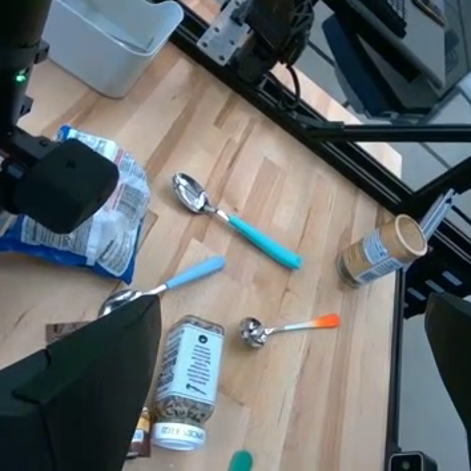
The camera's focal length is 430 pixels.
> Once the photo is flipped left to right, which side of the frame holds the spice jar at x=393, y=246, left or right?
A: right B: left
B
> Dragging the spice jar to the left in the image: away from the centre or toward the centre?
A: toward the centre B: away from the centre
A
